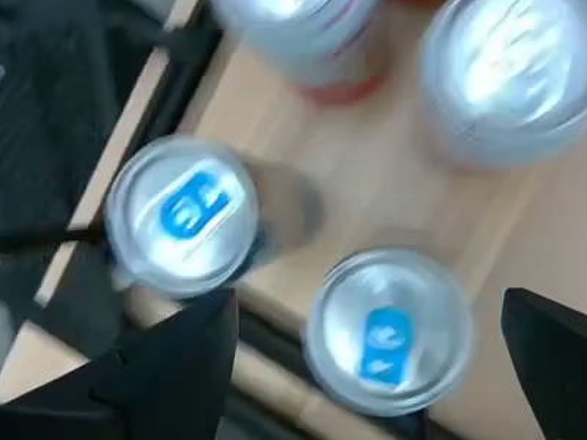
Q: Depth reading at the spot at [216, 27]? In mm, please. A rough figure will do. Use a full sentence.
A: From the lens, the spot at [216, 27] is about 334mm away.
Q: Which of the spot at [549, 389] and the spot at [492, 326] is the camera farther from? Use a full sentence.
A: Depth comparison of the spot at [549, 389] and the spot at [492, 326]: the farther is the spot at [492, 326].
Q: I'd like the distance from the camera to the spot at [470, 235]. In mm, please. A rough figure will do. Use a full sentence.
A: The camera sees the spot at [470, 235] at a depth of 272mm.
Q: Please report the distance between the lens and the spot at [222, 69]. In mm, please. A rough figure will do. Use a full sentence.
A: The camera is separated from the spot at [222, 69] by 315mm.
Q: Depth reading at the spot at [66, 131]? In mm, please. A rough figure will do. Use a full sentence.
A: The camera is separated from the spot at [66, 131] by 705mm.
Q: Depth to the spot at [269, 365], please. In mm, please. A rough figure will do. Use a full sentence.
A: The camera is separated from the spot at [269, 365] by 325mm.
